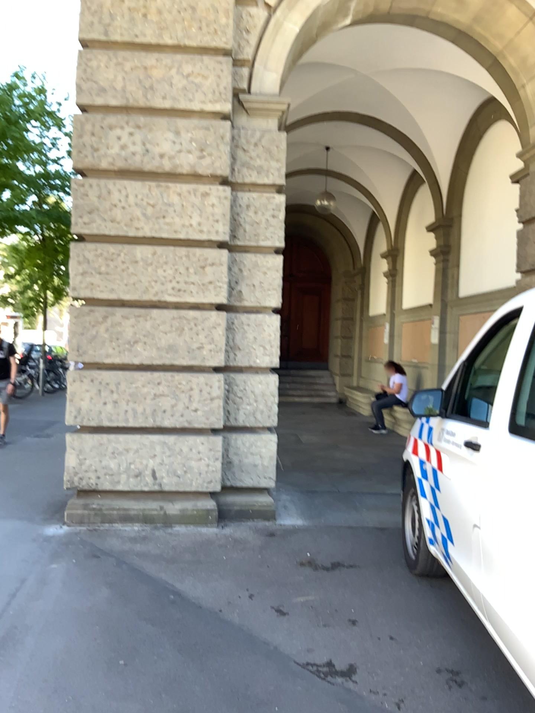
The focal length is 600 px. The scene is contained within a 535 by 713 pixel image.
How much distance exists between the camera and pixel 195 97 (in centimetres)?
475

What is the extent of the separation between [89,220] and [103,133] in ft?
2.24

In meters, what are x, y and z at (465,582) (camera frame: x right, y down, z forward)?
(0.93, 1.08, 2.85)

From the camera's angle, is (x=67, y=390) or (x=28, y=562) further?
(x=67, y=390)

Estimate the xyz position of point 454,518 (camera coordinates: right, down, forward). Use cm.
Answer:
(94, 83, 305)

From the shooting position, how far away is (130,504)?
4.84 meters

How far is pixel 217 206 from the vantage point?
4871 millimetres

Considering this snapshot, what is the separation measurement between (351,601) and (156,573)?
49.0 inches

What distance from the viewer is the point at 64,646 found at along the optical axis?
2.87 m

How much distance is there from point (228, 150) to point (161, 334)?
5.28ft

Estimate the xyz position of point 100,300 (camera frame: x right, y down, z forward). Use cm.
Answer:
(-134, -43, 476)

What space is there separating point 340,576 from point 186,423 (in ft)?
5.65

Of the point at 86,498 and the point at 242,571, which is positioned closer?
the point at 242,571

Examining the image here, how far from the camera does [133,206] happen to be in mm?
4758

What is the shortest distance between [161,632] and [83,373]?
2.31 m

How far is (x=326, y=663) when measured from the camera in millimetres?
2838

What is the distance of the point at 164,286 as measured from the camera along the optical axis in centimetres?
479

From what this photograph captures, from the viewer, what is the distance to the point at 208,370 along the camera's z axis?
193 inches

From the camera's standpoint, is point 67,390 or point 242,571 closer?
point 242,571

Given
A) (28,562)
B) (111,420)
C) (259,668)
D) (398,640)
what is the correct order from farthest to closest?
(111,420), (28,562), (398,640), (259,668)

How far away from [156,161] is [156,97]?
493 mm

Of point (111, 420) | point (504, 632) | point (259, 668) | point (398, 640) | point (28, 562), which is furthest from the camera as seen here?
point (111, 420)

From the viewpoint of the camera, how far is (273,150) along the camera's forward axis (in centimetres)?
496
